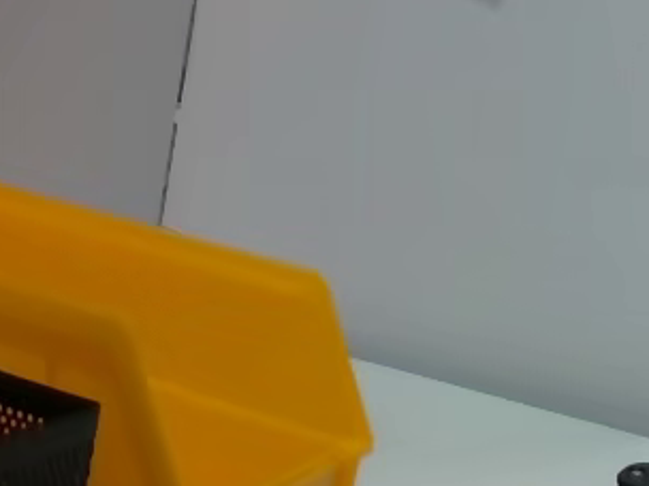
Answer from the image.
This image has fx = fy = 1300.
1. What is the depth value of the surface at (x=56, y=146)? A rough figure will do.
around 81cm
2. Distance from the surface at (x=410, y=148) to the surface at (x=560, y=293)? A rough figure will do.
around 14cm
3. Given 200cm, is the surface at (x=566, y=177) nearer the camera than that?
yes
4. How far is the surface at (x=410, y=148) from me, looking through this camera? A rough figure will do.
around 91cm
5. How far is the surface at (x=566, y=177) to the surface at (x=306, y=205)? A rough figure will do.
around 19cm
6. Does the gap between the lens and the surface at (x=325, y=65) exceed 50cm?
yes
